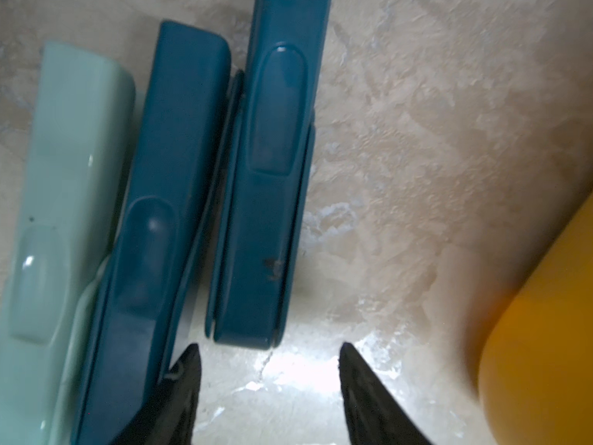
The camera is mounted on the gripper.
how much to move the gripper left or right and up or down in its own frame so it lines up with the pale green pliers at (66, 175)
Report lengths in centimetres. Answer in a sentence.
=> In the gripper's own frame, pointing the fingers straight at the pale green pliers at (66, 175) calls for a shift of 5.9 cm left and 6.3 cm up.
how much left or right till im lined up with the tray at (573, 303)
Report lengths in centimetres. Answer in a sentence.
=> Measured left/right from the fingertips, the tray at (573, 303) sits 10.0 cm right.
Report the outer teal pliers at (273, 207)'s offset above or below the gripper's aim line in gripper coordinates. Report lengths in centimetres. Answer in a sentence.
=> The up/down offset of the outer teal pliers at (273, 207) from the tool axis, in the gripper's frame, is 5.3 cm up.
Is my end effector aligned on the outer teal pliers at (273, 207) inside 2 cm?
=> no
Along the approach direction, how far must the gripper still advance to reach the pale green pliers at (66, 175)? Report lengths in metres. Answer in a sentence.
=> To be level with the pale green pliers at (66, 175), the gripper must still advance 0.006 m.
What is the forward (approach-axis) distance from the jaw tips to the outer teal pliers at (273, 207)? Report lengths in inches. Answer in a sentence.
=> To be level with the outer teal pliers at (273, 207), the gripper must still advance 0.3 in.
